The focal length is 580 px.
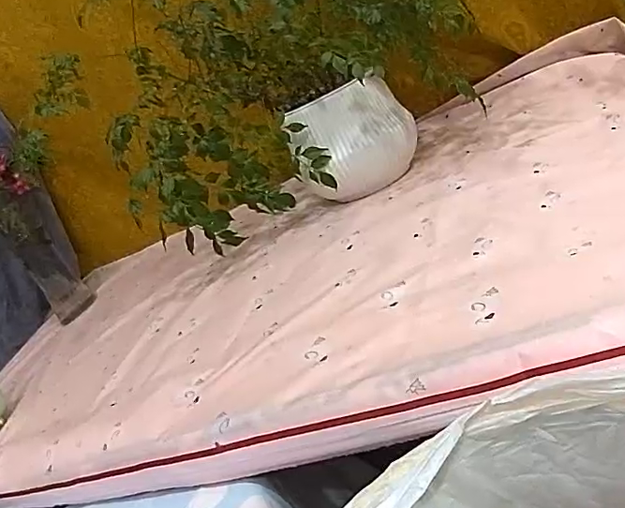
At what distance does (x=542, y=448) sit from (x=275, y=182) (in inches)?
20.15

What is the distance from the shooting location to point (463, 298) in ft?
1.23

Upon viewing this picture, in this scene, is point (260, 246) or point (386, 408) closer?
point (386, 408)

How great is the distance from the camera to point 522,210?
0.46 m

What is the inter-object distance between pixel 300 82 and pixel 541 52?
354 millimetres

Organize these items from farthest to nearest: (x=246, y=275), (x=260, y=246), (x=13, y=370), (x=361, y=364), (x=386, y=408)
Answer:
(x=13, y=370)
(x=260, y=246)
(x=246, y=275)
(x=361, y=364)
(x=386, y=408)

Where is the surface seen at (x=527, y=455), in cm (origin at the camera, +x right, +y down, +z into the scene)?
(11.3, 10.5, 28.0)

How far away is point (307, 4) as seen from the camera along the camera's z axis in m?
0.61

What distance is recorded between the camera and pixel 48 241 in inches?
46.35

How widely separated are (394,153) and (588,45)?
14.00 inches

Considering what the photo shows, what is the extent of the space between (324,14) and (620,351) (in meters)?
0.47

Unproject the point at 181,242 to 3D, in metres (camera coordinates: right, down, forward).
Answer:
(-0.258, -0.030, 1.132)

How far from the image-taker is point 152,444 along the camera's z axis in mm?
426

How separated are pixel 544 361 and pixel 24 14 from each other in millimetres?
1112

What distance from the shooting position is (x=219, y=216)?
70.1 cm

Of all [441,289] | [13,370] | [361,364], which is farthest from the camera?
[13,370]

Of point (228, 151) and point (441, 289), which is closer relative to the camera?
point (441, 289)

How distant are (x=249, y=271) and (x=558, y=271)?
41.8 centimetres

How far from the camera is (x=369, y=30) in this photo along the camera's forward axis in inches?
22.34

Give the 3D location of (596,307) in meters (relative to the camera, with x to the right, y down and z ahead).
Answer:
(0.150, 0.024, 0.283)

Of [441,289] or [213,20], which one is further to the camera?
[213,20]

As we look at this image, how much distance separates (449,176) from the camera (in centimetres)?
62.2

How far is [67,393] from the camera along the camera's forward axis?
27.91 inches
